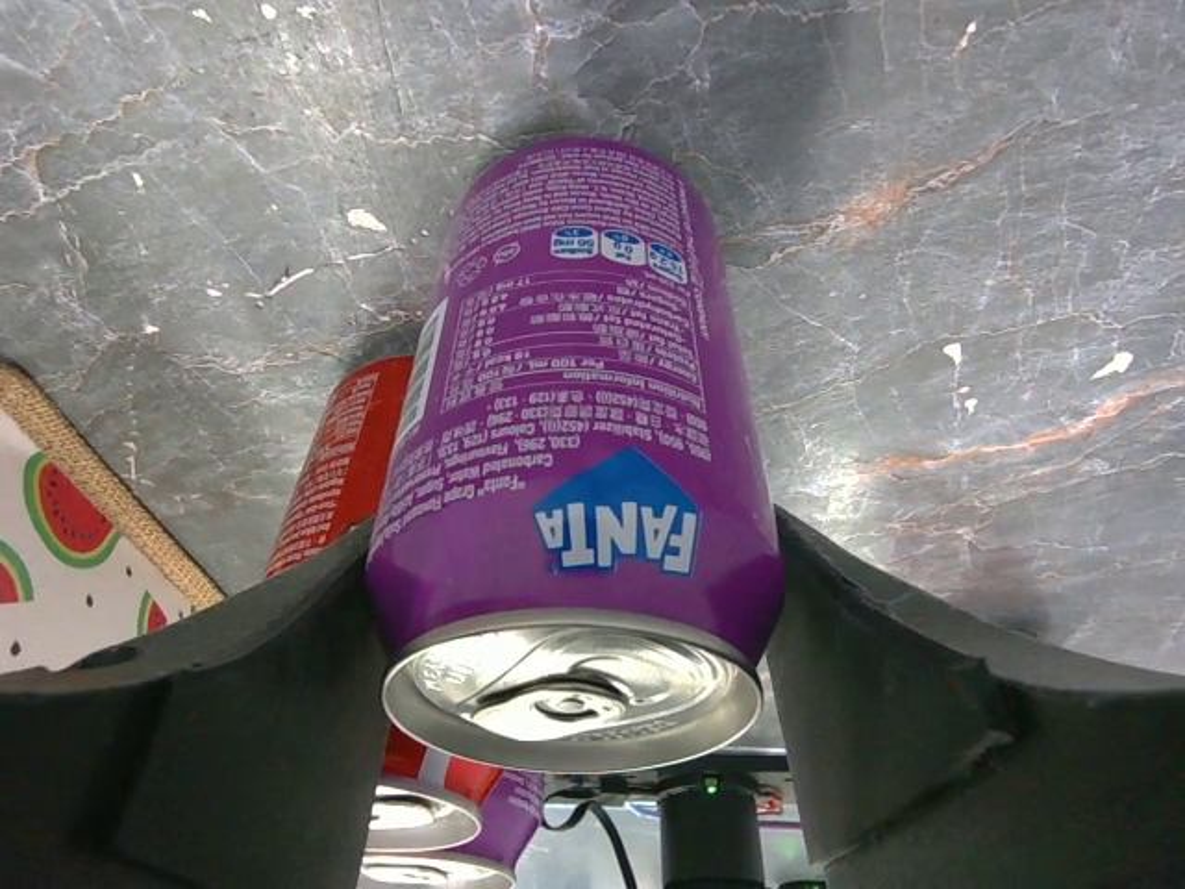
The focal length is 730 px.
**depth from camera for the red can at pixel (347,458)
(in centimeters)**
17.3

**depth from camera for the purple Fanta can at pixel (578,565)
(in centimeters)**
8.8

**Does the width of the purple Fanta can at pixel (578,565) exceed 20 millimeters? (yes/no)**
yes

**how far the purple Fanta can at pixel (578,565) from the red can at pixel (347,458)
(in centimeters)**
10.2

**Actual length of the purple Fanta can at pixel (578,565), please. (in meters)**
0.120

